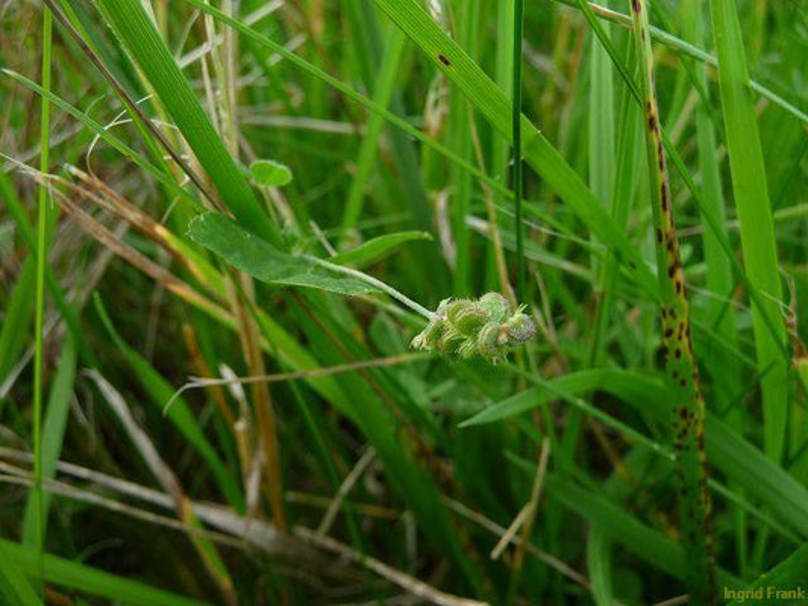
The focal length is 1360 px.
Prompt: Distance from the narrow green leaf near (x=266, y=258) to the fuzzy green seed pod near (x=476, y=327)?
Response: That's roughly 0.024m.

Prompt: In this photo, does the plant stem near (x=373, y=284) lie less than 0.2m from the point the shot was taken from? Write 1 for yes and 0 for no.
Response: 1

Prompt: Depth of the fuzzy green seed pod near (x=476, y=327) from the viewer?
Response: 0.112m, roughly.

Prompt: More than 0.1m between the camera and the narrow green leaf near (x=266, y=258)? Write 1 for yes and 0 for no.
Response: 1

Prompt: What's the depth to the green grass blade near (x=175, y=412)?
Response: 0.160m or so.

